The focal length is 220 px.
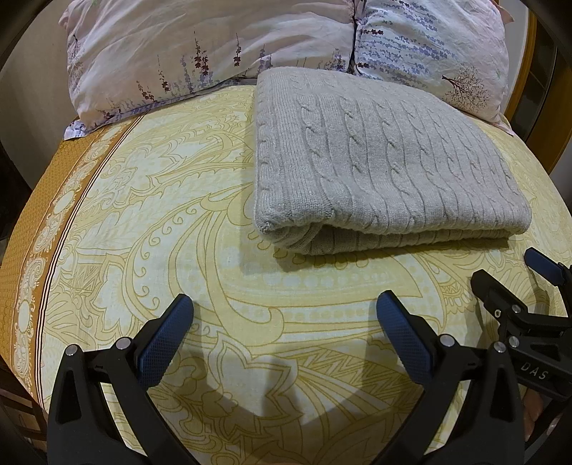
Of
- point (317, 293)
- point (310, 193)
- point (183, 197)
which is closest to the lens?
point (310, 193)

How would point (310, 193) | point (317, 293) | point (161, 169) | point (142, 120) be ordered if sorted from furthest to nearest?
1. point (142, 120)
2. point (161, 169)
3. point (317, 293)
4. point (310, 193)

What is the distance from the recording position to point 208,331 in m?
0.10

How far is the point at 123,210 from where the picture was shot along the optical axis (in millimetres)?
154

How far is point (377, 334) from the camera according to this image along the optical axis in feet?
0.34

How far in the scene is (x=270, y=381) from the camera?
91 mm

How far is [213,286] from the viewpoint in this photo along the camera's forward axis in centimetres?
11.7

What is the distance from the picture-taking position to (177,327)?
8.9cm

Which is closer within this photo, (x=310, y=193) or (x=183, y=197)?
(x=310, y=193)

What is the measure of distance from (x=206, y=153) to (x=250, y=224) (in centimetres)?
9.3

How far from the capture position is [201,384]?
0.09 m

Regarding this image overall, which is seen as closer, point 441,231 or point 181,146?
point 441,231

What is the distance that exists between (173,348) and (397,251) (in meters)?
0.14

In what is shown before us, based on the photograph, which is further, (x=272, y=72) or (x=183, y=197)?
(x=272, y=72)

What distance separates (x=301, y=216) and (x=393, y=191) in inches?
2.47

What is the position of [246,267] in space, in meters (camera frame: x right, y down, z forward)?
(-0.022, 0.020, 0.123)

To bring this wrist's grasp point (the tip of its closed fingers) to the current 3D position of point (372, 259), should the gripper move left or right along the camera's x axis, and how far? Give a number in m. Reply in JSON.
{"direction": "right", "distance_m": 0.053}

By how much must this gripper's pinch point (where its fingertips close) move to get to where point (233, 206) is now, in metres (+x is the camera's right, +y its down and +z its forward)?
(-0.035, -0.053, 0.017)

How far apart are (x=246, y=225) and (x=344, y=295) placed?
0.239 feet

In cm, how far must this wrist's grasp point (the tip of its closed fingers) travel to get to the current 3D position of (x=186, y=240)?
7.0

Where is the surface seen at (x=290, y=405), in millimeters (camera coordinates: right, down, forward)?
(3, 85, 84)

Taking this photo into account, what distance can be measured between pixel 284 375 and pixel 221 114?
0.26m

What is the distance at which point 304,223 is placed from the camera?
0.307 ft

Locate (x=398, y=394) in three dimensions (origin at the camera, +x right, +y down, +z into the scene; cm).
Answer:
(6.0, 8.6, 8.2)

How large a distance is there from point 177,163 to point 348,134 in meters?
0.15

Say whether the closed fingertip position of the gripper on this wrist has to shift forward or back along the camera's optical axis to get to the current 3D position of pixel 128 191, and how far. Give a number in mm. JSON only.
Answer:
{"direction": "forward", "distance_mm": 36}

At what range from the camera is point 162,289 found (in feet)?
0.38
